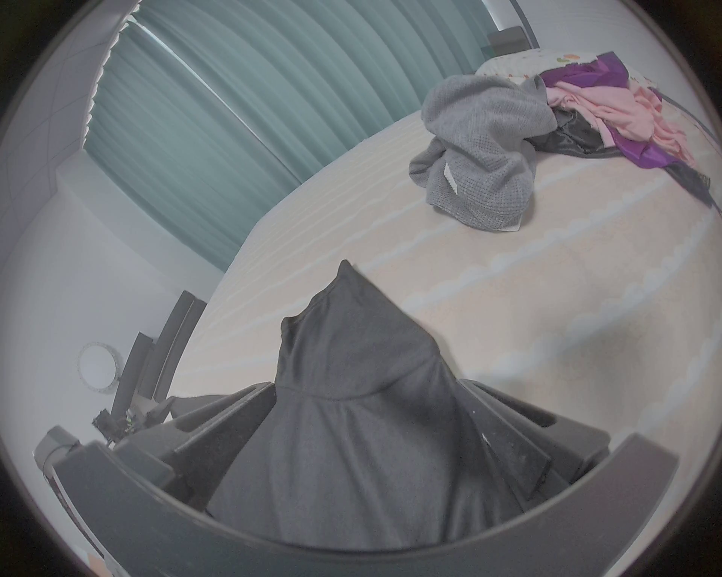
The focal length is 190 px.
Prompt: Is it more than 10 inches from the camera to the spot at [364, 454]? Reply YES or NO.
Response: NO

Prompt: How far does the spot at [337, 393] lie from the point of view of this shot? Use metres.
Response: I'd say 0.155 metres.

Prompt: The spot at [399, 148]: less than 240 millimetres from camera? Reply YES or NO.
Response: NO

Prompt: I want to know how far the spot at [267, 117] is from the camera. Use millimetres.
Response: It's roughly 962 millimetres from the lens.

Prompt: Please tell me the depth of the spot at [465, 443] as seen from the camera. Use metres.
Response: Depth: 0.082 metres.

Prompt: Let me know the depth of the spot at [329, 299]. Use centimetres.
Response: Estimated at 23.1 centimetres.

